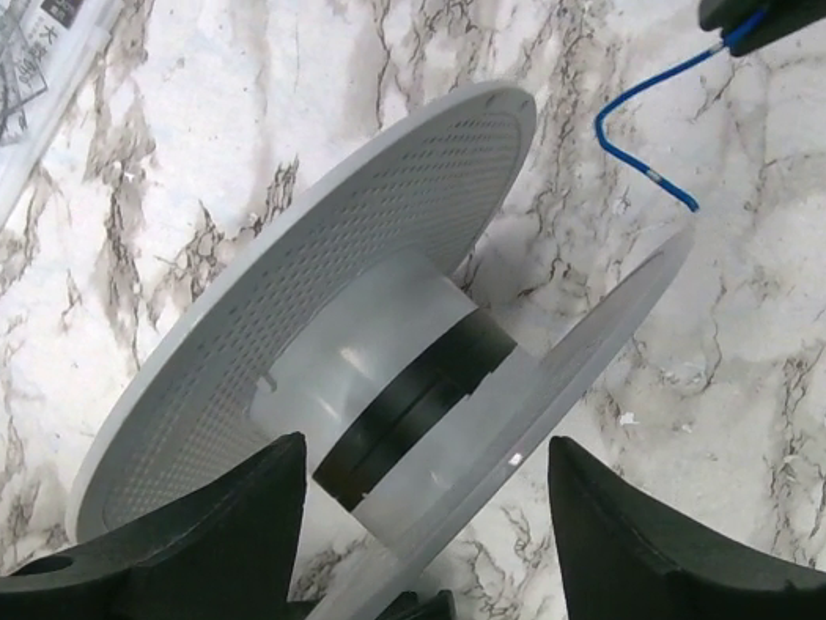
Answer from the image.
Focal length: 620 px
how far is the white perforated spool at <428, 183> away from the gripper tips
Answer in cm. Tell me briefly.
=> Close to 7.6 cm.
